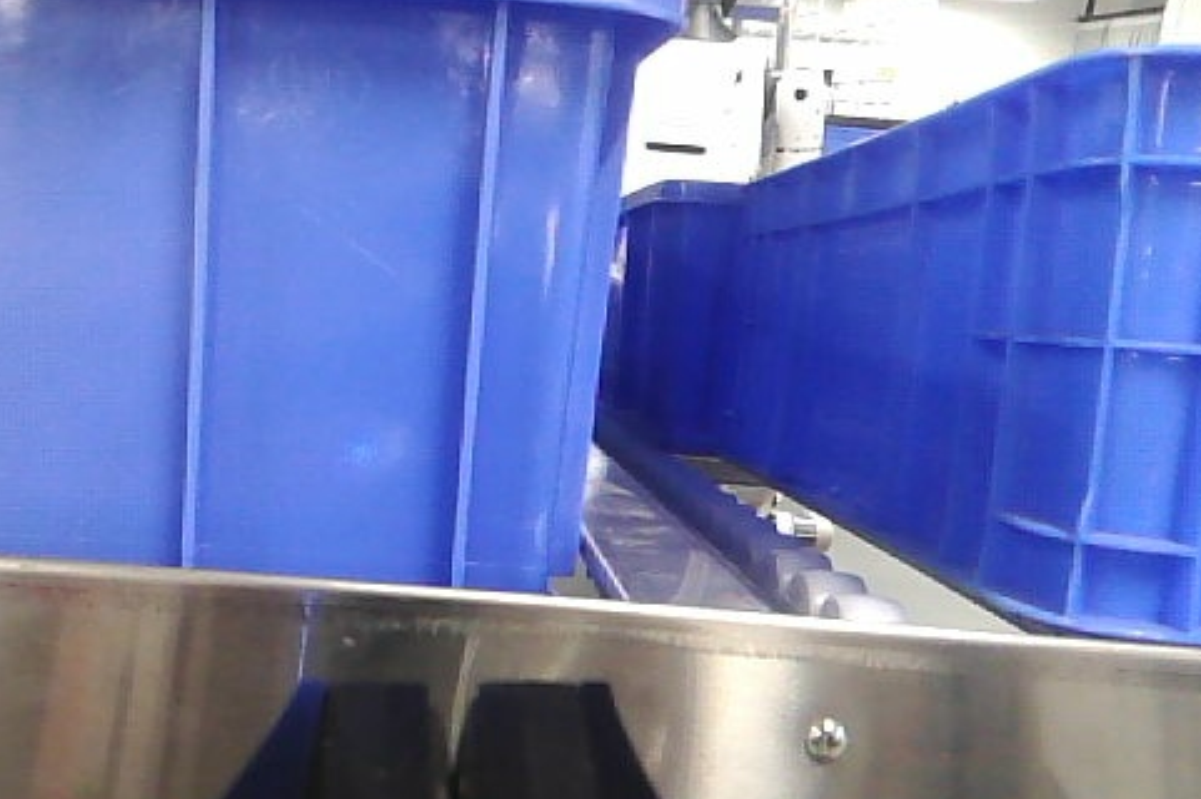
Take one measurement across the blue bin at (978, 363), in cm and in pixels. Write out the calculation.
Actual size ≈ 15.7 cm
Opposite edges: (978, 98), (978, 593)
Size in pixels = 593 - 98 = 495 px
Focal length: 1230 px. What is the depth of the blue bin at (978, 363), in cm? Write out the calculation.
Depth = focal length × actual size / size in pixels = 1230 × 15.7 / 495 = 39.0 cm
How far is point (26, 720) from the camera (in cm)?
28.0
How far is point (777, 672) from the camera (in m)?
0.277
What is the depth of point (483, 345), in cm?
30.3
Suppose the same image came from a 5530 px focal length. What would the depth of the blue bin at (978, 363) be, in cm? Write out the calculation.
Depth = focal length × actual size / size in pixels = 5530 × 15.7 / 495 = 175.4 cm
